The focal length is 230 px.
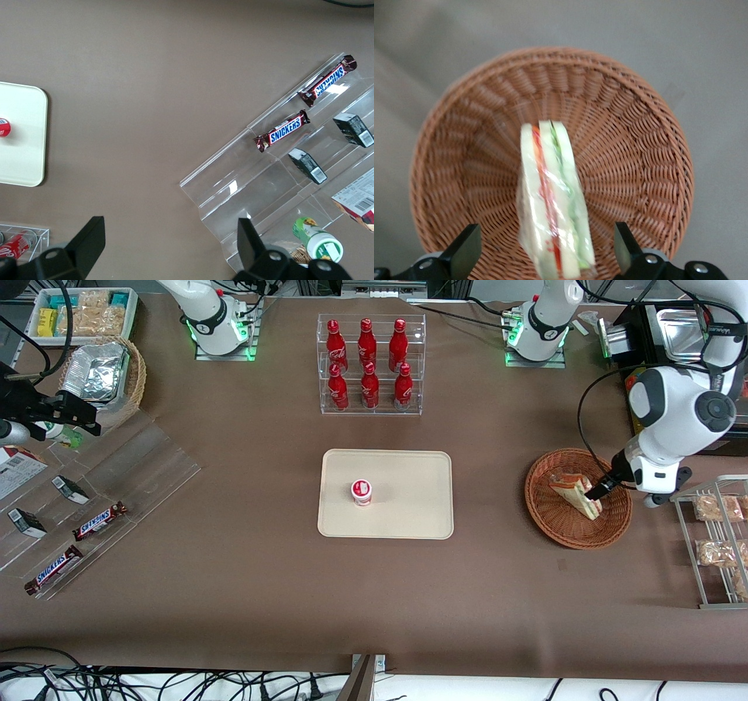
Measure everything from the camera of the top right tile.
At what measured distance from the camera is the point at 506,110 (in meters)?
0.265

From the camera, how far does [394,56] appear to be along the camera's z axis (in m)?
0.268

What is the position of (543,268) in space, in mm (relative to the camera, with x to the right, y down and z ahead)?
(-14, 92, 164)

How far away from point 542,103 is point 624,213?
0.169m

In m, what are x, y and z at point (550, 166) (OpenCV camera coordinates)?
(-0.012, 0.022, 0.215)

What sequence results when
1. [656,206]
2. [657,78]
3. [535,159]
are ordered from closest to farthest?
[535,159] < [656,206] < [657,78]

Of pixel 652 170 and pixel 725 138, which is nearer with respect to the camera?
pixel 652 170

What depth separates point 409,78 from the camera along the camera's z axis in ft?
0.888

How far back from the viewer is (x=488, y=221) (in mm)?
276

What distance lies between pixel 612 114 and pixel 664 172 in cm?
8.9

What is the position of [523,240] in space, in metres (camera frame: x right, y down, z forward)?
(-0.038, 0.093, 0.216)

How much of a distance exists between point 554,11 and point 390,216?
0.326 metres

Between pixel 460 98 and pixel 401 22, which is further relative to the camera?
pixel 401 22

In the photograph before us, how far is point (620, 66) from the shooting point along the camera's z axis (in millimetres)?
222

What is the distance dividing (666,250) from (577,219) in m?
0.126

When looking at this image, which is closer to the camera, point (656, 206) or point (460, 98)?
point (460, 98)

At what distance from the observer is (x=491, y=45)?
0.891 ft

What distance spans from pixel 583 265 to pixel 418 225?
17.3 centimetres

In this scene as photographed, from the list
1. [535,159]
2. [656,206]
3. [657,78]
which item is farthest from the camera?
[657,78]

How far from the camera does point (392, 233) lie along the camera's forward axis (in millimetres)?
286

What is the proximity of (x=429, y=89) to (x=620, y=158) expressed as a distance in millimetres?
246

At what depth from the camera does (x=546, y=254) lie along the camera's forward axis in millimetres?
169

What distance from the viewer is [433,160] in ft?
0.761
